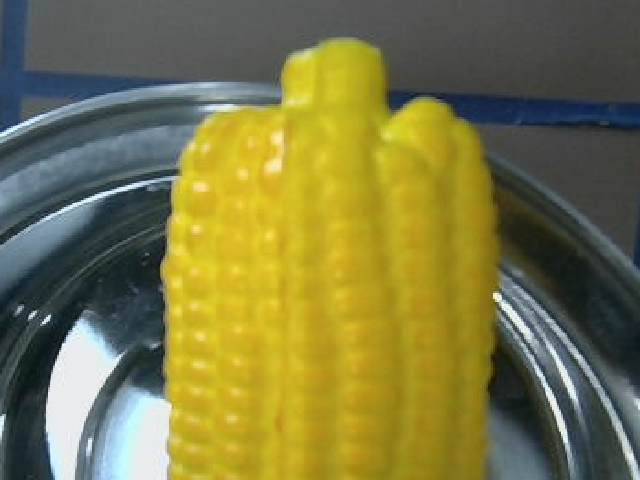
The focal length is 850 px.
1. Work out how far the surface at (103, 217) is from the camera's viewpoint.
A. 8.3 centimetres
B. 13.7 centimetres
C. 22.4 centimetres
C. 22.4 centimetres
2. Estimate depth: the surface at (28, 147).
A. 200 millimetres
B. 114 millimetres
A. 200 millimetres
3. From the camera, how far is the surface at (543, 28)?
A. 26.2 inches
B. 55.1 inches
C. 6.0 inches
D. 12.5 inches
D. 12.5 inches
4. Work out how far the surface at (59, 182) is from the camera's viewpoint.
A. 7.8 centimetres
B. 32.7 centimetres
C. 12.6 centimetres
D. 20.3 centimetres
D. 20.3 centimetres
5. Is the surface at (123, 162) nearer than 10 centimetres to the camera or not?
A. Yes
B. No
B. No
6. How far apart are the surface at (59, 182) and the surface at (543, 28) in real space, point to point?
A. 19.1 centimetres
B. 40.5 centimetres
A. 19.1 centimetres
